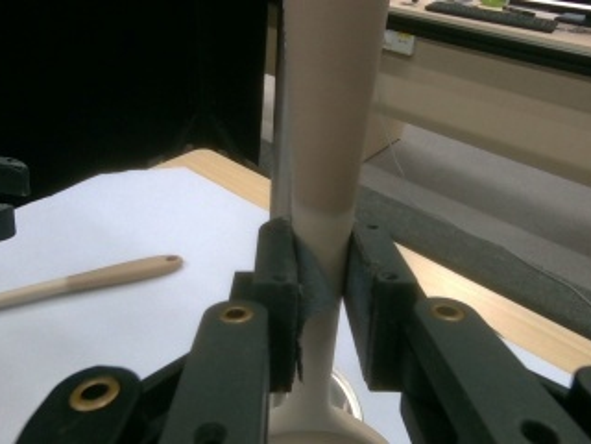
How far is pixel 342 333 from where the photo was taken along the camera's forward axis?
39.8 centimetres

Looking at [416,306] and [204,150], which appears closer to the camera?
[416,306]

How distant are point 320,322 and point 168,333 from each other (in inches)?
12.55

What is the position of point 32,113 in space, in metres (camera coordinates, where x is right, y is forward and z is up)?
(-0.659, 0.974, 0.270)

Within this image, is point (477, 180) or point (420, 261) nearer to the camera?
point (420, 261)

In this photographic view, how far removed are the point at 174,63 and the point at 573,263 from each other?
161.9 cm

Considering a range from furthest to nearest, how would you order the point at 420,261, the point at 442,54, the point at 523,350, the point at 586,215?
the point at 586,215 → the point at 442,54 → the point at 420,261 → the point at 523,350

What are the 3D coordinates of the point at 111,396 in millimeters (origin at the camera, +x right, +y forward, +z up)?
(-26, 56, -25)

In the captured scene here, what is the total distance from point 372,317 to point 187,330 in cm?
34.2

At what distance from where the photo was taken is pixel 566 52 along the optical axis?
2.822ft

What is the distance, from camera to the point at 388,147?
2138 millimetres

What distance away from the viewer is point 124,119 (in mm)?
1232

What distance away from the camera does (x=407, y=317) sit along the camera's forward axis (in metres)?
0.08

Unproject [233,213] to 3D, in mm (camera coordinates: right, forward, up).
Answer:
(-84, 540, 11)

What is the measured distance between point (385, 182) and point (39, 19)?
4.685ft

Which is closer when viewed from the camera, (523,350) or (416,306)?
(416,306)

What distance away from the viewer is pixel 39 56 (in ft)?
3.08

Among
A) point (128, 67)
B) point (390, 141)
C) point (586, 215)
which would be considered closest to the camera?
point (128, 67)

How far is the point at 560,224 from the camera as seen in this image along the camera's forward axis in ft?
5.67

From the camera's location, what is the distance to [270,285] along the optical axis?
0.08 meters

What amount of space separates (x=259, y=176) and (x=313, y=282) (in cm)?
57.0

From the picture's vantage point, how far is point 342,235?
92mm

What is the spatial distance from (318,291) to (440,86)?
159.5cm
